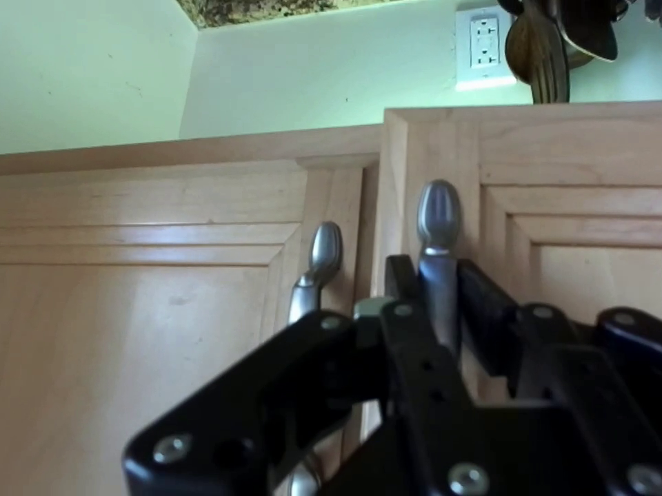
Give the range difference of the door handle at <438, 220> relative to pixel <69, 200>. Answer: -4.4 inches
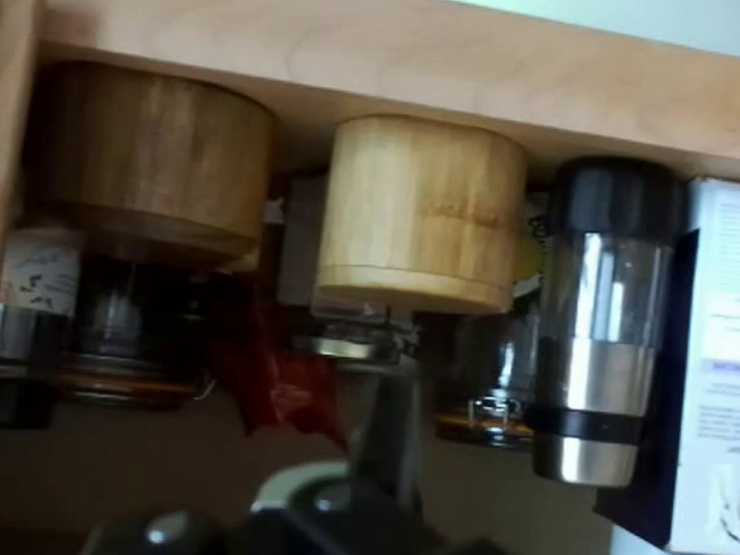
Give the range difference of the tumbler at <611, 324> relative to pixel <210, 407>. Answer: -7.9 inches
